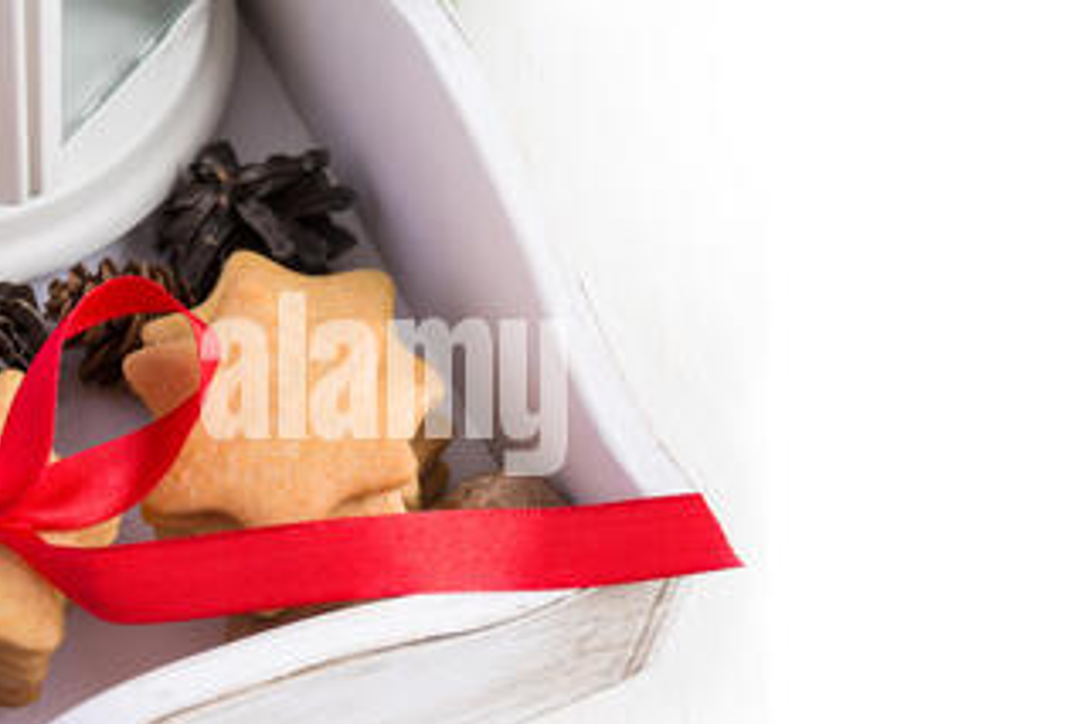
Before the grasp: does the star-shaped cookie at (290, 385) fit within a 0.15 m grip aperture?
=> Yes.
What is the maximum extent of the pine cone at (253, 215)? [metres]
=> 0.048 m.
